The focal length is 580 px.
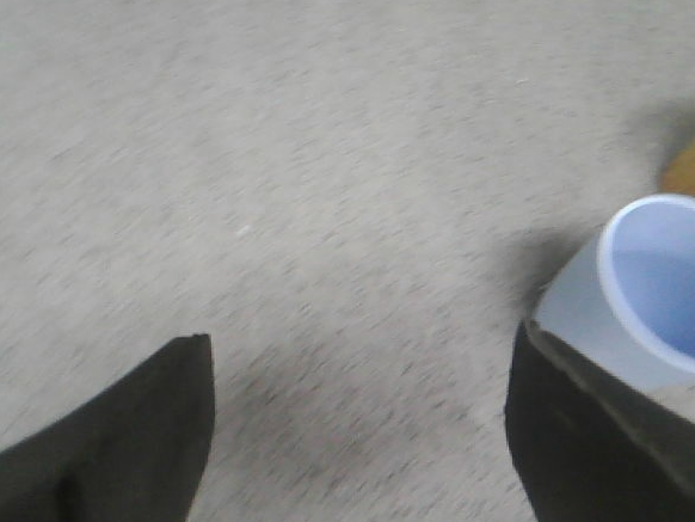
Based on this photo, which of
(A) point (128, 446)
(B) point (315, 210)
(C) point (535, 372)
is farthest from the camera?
(B) point (315, 210)

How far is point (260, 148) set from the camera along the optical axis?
0.358 meters

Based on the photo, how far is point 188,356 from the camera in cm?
10.4

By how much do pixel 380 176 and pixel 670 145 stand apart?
0.690 feet

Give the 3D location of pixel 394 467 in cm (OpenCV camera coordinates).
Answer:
(2.4, 10.3, 29.8)

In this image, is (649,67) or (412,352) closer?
(412,352)

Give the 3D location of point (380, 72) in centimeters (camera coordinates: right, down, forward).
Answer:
(2.2, -12.8, 39.3)

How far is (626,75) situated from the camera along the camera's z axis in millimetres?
423

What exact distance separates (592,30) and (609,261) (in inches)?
10.72

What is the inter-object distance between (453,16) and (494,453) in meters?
0.302

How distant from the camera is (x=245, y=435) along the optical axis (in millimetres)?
294

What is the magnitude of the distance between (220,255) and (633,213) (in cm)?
21.0

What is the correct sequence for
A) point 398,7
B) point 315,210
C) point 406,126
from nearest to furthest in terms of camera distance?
point 315,210, point 406,126, point 398,7

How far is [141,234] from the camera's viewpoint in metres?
0.327

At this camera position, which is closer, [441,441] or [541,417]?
[541,417]

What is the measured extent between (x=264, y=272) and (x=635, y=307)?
0.200 metres

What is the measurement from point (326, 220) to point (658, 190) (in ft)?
0.732

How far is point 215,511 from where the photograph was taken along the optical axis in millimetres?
280

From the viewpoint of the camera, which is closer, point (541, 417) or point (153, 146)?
point (541, 417)

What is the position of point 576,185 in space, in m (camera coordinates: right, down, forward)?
(0.149, -0.049, 0.379)

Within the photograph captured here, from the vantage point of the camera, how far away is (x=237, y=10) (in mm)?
397

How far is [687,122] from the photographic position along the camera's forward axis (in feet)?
1.355

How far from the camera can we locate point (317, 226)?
343mm
